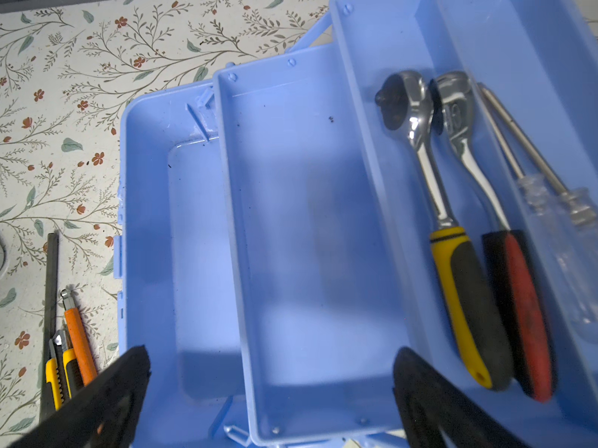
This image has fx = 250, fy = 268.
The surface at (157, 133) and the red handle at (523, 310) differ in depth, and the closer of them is the red handle at (523, 310).
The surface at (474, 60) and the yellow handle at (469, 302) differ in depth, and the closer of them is the yellow handle at (469, 302).
